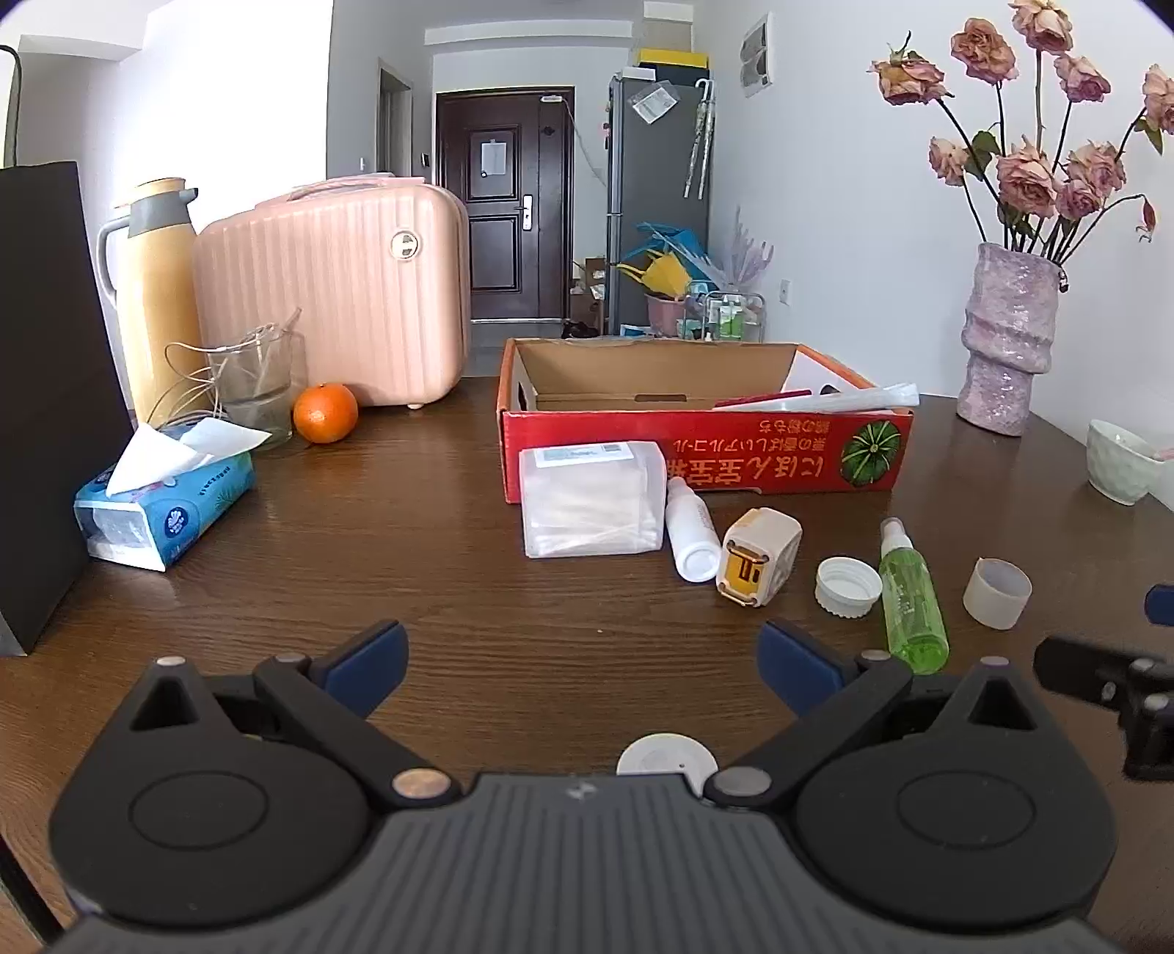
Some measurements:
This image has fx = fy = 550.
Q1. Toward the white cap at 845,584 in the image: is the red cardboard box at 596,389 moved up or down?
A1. Down.

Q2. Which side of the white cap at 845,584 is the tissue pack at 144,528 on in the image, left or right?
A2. Left.

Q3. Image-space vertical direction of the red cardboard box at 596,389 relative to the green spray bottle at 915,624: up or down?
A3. Up.

